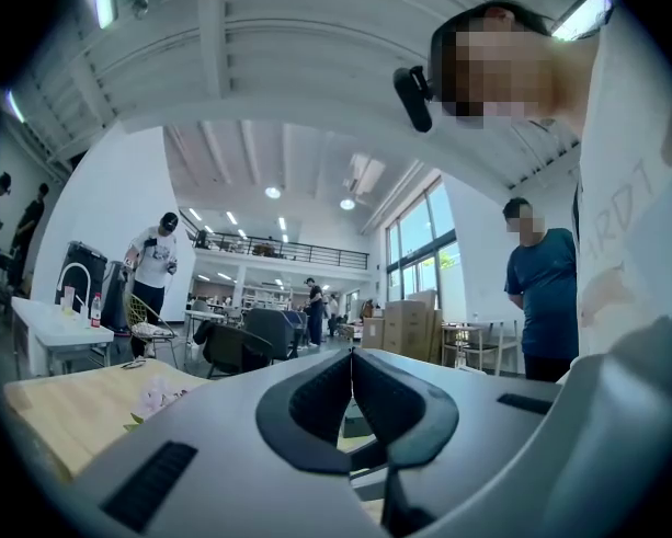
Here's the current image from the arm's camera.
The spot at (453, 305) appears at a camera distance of 3.02 m.
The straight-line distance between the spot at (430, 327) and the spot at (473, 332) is 0.70 m.
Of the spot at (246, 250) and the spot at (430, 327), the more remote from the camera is the spot at (246, 250).
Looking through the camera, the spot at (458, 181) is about 2.69 m away.
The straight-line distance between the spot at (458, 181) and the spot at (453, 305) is 2.64 m.
